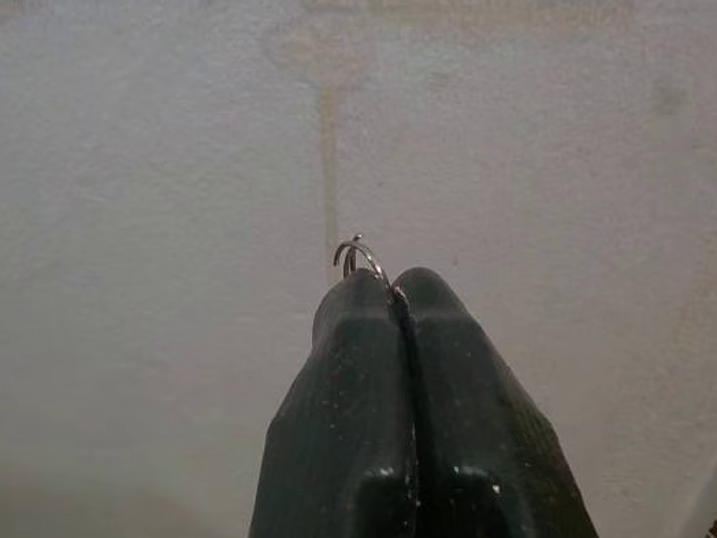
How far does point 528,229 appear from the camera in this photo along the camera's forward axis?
342mm

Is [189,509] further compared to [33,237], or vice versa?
[189,509]

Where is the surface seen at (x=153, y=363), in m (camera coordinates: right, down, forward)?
(-0.162, 0.074, 0.436)

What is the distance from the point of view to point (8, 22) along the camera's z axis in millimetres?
304

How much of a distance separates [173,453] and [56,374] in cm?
12.1

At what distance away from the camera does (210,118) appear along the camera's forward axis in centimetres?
32.3

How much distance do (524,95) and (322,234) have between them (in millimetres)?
145

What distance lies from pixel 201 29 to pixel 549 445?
29.6 centimetres

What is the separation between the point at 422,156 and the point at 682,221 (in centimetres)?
15.7

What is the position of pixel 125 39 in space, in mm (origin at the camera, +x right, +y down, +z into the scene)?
(-130, -128, 303)

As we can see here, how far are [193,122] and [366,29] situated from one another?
0.115 m

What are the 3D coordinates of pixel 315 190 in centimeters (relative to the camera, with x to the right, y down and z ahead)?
(-2.7, -4.8, 34.2)

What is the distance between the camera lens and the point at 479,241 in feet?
1.147

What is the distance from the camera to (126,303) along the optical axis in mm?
406

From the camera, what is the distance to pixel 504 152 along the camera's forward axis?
0.318 metres

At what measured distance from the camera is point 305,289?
0.382 m

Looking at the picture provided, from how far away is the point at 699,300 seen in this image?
356mm

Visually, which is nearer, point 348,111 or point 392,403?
point 392,403

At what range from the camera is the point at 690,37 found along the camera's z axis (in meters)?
0.278

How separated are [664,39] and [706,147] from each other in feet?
0.217

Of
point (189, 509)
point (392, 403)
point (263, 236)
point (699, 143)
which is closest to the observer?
point (392, 403)

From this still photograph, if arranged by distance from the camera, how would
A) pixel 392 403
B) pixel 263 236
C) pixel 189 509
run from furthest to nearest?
1. pixel 189 509
2. pixel 263 236
3. pixel 392 403

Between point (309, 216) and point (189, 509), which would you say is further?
point (189, 509)
